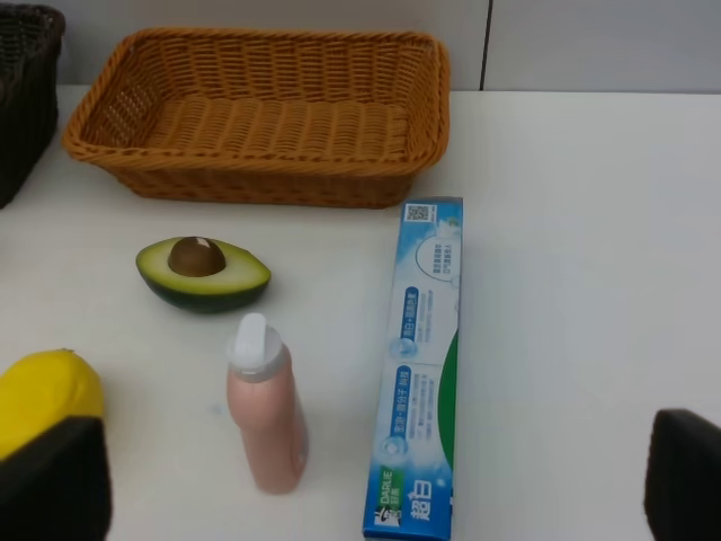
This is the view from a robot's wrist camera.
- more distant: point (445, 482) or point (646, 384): Point (646, 384)
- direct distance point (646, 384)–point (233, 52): 44.6 cm
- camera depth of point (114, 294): 50.8 cm
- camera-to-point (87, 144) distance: 51.1 cm
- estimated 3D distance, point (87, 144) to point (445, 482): 36.2 cm
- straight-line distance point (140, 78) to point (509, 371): 41.7 cm
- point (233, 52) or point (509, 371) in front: Point (509, 371)
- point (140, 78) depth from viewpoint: 61.7 cm
